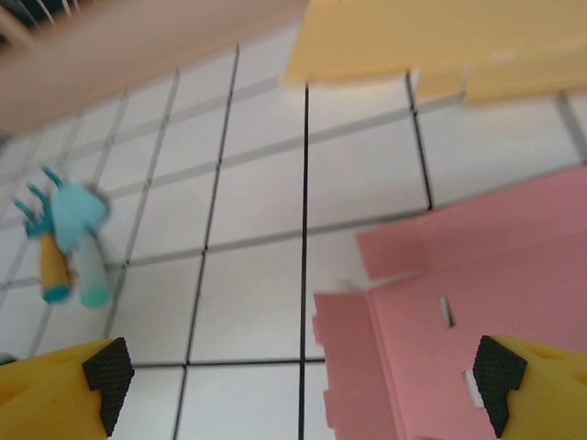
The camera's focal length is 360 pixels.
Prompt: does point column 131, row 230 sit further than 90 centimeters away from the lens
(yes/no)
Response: no

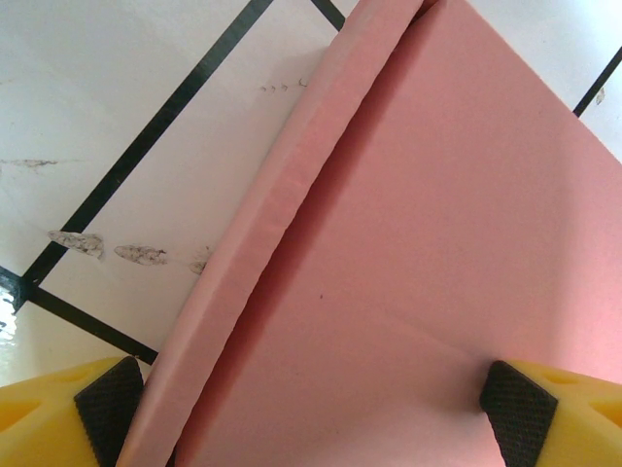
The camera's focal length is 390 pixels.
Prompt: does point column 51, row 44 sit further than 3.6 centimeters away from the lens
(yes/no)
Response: yes

